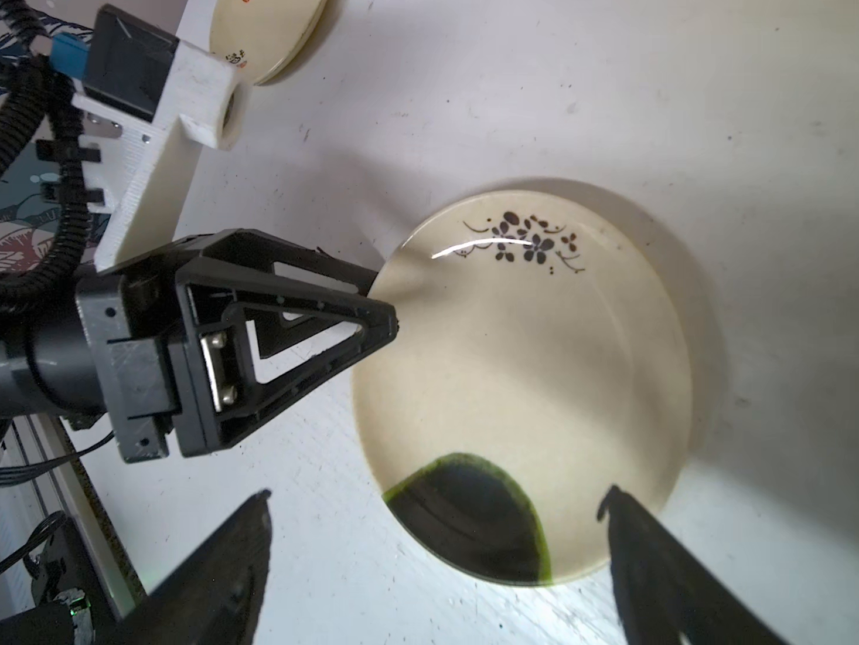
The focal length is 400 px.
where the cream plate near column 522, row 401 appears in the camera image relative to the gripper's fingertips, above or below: above
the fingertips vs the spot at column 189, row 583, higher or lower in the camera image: higher
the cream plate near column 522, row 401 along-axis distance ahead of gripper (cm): 7
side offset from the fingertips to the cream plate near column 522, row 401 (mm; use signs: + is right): 36
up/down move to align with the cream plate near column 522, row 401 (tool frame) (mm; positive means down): 31
